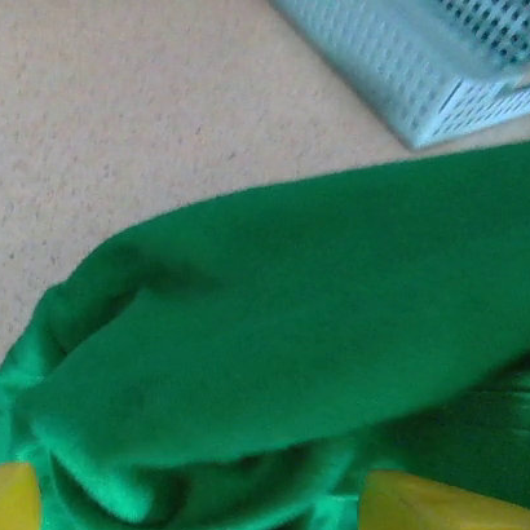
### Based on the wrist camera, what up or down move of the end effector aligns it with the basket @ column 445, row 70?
Up 62 mm

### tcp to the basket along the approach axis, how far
384 mm

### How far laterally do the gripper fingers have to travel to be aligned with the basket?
Right 198 mm

